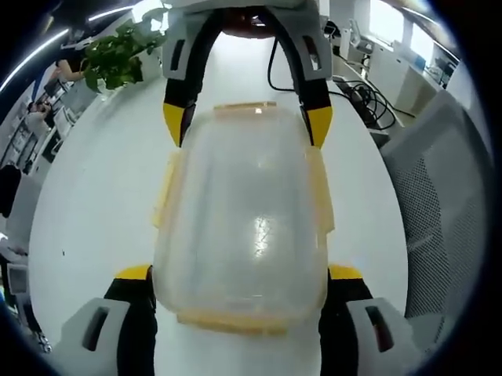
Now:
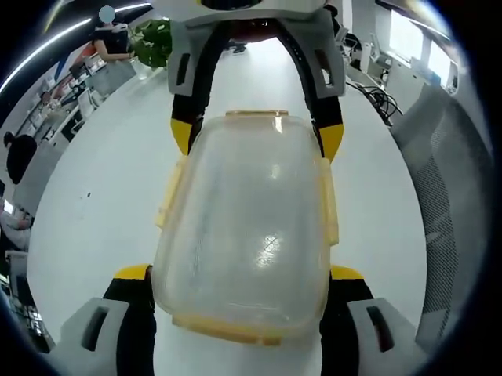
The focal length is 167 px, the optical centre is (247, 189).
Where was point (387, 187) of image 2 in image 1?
[362, 253]
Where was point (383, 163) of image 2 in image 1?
[361, 216]
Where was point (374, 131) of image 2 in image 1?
[355, 163]
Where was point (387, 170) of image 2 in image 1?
[365, 226]
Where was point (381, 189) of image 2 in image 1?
[352, 259]
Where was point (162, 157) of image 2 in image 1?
[113, 221]
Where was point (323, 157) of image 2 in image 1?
moved
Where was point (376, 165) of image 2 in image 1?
[350, 223]
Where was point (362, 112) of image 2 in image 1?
[341, 131]
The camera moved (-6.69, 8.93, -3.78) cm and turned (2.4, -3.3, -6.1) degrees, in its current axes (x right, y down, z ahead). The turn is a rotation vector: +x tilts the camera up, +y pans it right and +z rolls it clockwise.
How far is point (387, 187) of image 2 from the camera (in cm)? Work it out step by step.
Same point in image 1: (362, 253)
Lens distortion: too large to triangulate
Depth ≈ 16.3 cm
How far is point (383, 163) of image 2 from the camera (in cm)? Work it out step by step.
Same point in image 1: (361, 216)
Lens distortion: too large to triangulate
Depth ≈ 18.1 cm
